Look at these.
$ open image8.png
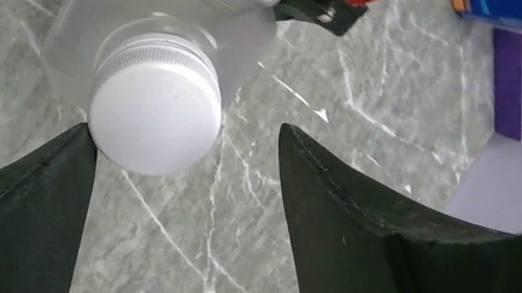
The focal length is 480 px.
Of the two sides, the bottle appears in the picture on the left.
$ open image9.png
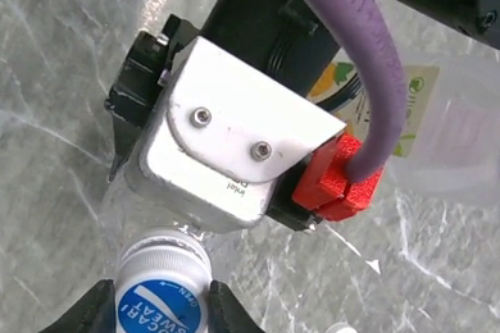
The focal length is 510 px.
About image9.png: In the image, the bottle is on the right.
